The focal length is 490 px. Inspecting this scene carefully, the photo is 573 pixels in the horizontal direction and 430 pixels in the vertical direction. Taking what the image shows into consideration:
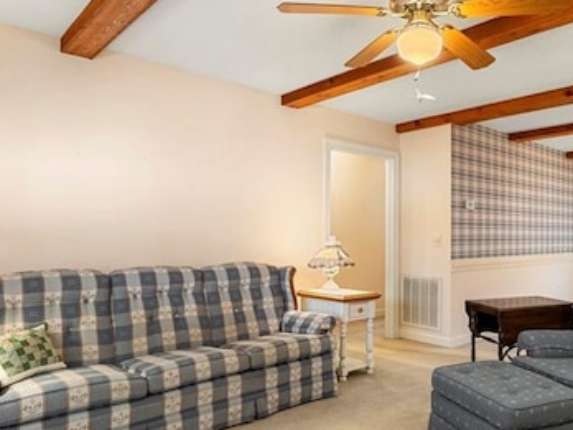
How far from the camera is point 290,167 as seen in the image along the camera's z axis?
4.73 m

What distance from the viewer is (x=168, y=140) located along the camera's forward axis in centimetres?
407

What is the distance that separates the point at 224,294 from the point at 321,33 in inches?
77.7

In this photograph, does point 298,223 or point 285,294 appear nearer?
point 285,294

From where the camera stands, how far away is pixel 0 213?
3444 millimetres

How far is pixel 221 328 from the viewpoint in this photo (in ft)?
12.0

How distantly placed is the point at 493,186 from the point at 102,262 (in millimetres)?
4247

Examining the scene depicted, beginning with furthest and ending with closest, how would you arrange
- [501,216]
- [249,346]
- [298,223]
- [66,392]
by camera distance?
[501,216]
[298,223]
[249,346]
[66,392]

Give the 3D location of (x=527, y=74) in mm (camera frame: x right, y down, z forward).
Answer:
(1922, -1120, 3650)

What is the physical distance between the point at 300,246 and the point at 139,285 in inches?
66.0

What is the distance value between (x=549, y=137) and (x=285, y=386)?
4.44 metres

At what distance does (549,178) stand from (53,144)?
6.07 meters

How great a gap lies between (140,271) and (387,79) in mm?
2260

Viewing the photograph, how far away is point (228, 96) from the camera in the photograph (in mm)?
4376

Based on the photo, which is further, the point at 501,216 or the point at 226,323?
the point at 501,216

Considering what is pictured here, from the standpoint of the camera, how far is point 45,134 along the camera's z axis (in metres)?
3.58

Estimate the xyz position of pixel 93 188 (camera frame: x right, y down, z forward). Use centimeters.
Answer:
(-132, -18, 376)

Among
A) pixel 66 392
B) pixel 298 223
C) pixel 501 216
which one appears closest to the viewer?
pixel 66 392

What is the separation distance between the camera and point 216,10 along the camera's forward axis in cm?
297

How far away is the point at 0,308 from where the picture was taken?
310 centimetres

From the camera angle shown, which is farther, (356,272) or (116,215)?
(356,272)

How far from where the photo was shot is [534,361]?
263 cm

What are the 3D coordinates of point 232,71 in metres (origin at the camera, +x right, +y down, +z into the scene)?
(-0.39, -1.14, 4.08)
